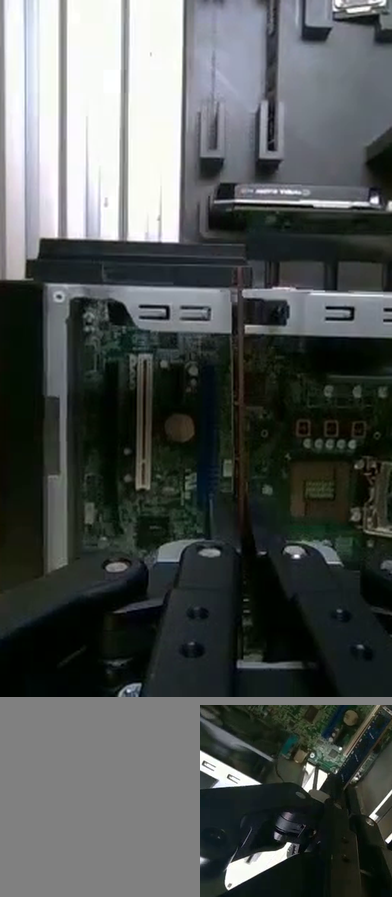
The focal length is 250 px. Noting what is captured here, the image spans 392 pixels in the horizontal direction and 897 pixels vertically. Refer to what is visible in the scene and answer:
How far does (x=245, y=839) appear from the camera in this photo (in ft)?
0.306

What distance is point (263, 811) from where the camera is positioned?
0.312 feet

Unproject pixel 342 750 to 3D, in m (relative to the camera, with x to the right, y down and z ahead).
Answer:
(0.067, -0.073, 0.353)

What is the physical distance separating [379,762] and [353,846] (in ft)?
0.917

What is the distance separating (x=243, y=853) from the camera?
94 millimetres

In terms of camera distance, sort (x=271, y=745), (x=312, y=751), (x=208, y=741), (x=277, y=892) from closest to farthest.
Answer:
1. (x=277, y=892)
2. (x=208, y=741)
3. (x=271, y=745)
4. (x=312, y=751)

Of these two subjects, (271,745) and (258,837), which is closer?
(258,837)

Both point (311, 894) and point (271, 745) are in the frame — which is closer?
point (311, 894)

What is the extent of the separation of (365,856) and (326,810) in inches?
1.02

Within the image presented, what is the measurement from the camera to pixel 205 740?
0.222 meters

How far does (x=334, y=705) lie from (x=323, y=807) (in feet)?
0.833

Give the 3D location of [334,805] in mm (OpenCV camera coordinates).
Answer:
(18, 2, 115)

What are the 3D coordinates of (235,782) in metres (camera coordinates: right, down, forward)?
(-0.051, -0.016, 0.222)

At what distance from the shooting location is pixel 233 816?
0.085m

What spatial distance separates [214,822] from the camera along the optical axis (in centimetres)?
8.0

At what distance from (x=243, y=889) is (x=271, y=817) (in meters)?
0.038

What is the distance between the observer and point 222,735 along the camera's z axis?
0.723ft

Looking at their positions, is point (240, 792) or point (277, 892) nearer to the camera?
point (277, 892)

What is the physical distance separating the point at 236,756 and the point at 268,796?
5.35 inches

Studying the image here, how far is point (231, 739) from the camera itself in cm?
22.1

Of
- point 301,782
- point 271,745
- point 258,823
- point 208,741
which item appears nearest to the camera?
point 258,823

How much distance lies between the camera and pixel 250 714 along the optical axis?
0.294 metres
